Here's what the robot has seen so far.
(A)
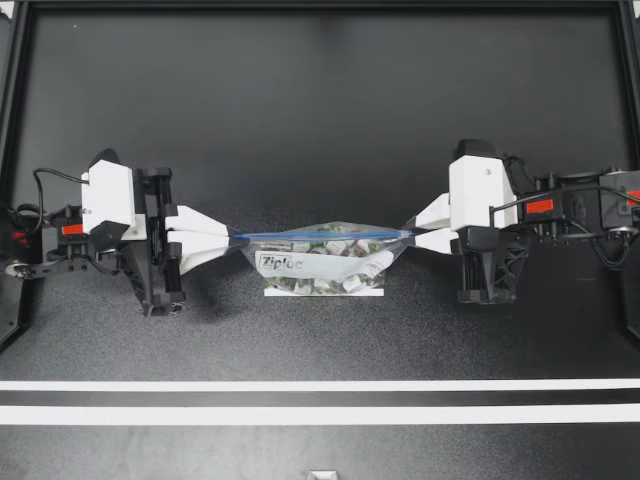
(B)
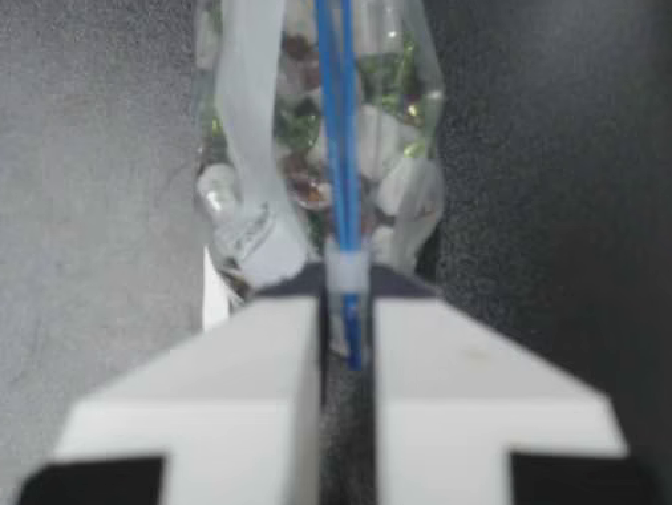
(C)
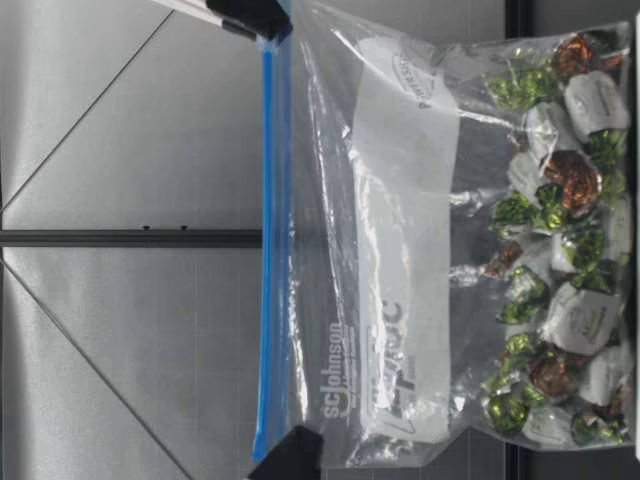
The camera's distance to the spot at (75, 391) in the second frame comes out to 27.3 centimetres.
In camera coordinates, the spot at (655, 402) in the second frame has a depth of 29.0 centimetres.
